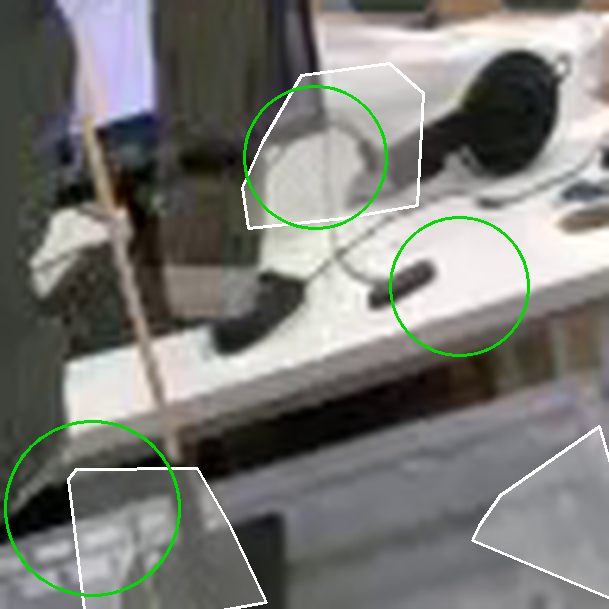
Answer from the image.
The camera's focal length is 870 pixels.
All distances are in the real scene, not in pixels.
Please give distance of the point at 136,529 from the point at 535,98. approx. 69.3 centimetres
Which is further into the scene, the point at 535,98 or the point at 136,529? the point at 535,98
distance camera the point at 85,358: approx. 86.5 centimetres
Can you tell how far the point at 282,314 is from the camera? approx. 79.7 centimetres
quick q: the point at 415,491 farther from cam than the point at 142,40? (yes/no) no
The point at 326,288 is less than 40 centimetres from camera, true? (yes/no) no
